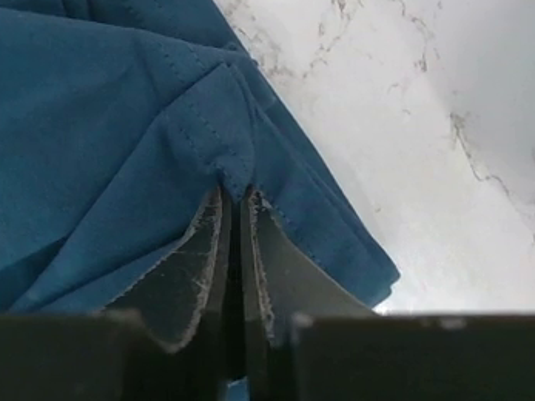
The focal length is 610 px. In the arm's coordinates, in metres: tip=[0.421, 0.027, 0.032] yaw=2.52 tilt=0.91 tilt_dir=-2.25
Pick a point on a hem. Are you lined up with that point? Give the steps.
Hem: pixel (202, 110)
Going straight down, the gripper lands at: (233, 198)
Gap right in the image ≈ -0.009 m
Gap up in the image ≈ 0.023 m
Image right, in the arm's axes = (cos(yaw), sin(yaw)) = (cos(2.52), sin(2.52)) = (-0.813, 0.582)
Image up, in the arm's axes = (-sin(yaw), cos(yaw)) = (-0.582, -0.813)
Move = gap right · image right + gap up · image up = -0.009 · (-0.813, 0.582) + 0.023 · (-0.582, -0.813) = (-0.006, -0.024) m
Target = tip + move = (0.421, 0.027) + (-0.006, -0.024) = (0.415, 0.003) m
Length of the move = √((-0.006)² + (-0.024)²) = 0.025 m
Lined up (within 0.02 m)? 0.025 ≥ 0.02, so no
